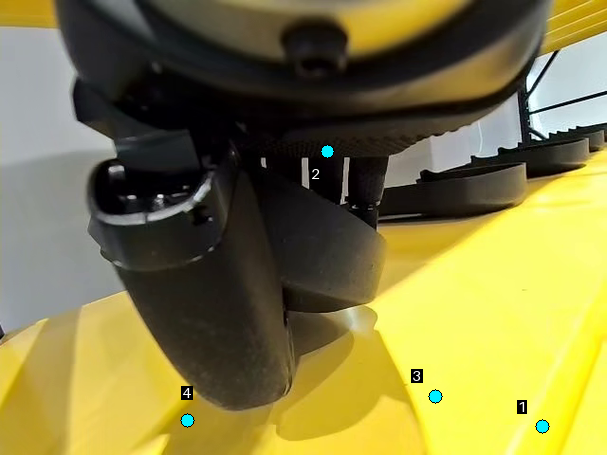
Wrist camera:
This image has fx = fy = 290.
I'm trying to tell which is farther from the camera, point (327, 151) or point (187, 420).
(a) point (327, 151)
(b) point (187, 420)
b

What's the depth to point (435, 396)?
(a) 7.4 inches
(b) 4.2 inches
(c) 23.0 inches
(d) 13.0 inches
b

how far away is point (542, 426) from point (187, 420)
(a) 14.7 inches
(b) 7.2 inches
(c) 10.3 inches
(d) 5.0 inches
d

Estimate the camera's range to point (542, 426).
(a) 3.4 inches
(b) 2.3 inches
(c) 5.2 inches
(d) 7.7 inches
a

